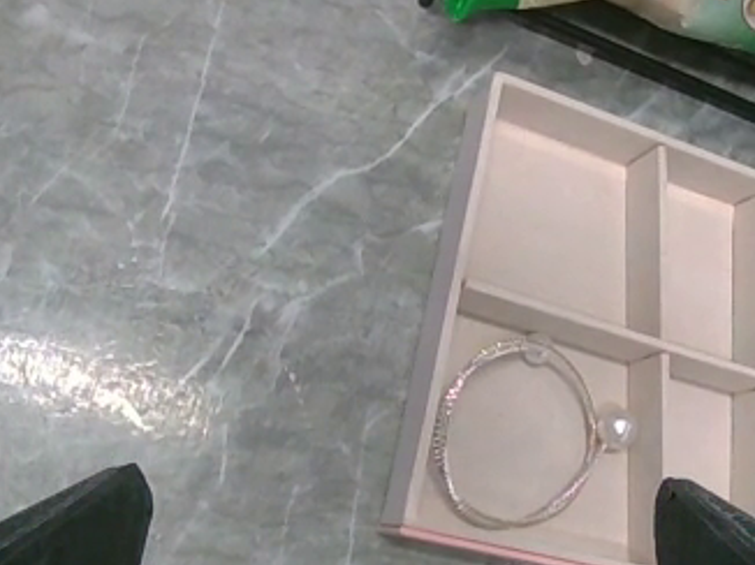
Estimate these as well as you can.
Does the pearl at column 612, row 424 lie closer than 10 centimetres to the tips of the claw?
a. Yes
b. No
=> b
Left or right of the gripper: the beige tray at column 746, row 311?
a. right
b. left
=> a
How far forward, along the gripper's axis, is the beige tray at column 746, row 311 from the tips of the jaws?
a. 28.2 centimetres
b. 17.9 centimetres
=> b
